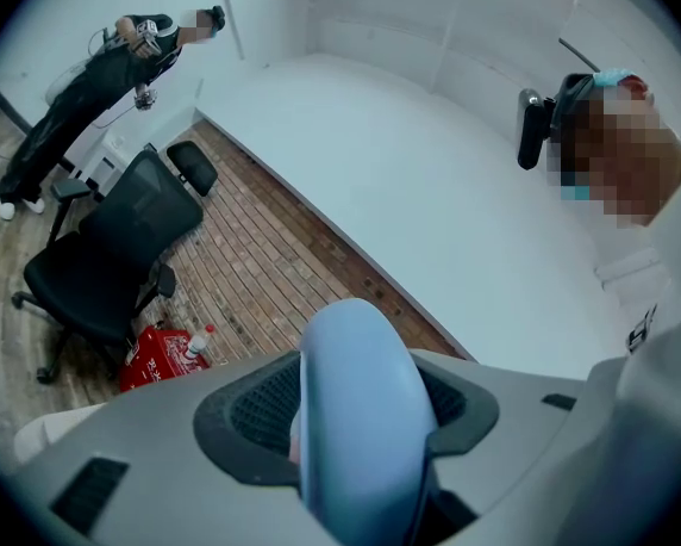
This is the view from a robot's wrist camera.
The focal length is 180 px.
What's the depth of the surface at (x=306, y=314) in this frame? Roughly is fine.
83cm
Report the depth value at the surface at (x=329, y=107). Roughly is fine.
106cm
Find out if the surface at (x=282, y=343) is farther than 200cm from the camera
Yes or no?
no
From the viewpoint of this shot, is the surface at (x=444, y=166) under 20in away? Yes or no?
no
